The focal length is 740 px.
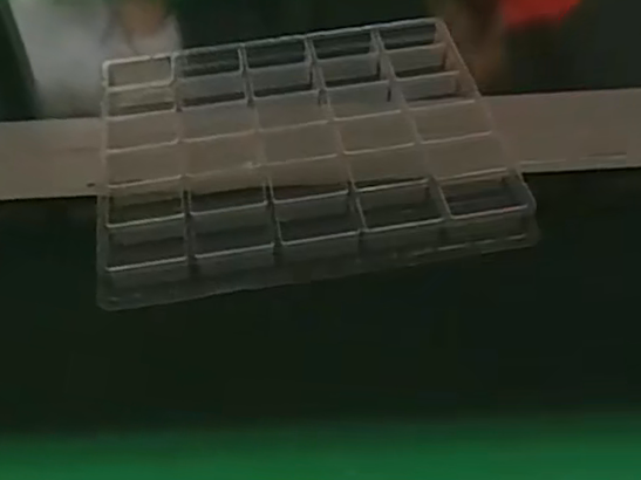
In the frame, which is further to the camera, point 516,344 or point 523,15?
point 523,15

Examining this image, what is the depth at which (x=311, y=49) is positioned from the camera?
2.021 feet

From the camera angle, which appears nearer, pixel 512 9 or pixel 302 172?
pixel 302 172

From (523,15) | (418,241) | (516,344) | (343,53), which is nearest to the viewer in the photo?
(418,241)

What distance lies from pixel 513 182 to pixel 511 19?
118.0cm

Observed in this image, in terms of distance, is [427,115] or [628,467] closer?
[427,115]

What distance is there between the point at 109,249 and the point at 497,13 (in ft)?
4.345

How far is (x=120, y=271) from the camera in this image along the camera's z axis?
0.472 metres

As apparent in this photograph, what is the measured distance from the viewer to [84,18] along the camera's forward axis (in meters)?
1.452

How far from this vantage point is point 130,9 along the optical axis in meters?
1.418

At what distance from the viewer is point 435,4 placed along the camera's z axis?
1.627 meters

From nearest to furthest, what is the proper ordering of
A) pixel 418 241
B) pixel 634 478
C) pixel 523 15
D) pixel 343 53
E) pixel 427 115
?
1. pixel 418 241
2. pixel 427 115
3. pixel 343 53
4. pixel 634 478
5. pixel 523 15

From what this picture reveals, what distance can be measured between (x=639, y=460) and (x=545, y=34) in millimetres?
1095

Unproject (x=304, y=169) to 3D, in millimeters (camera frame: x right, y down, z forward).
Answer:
(-12, -50, 522)

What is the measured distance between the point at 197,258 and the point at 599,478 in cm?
47.3

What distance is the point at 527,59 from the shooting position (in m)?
1.617

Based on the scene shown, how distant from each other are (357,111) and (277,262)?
142 millimetres

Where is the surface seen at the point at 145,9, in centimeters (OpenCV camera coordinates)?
(-34.5, -45.5, 145.3)

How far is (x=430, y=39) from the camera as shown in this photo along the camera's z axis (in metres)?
0.641

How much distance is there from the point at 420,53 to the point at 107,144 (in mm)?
271

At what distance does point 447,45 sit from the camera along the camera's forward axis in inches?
24.11

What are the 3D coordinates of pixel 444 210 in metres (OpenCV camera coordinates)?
(0.083, -0.020, 0.497)

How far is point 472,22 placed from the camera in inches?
64.26
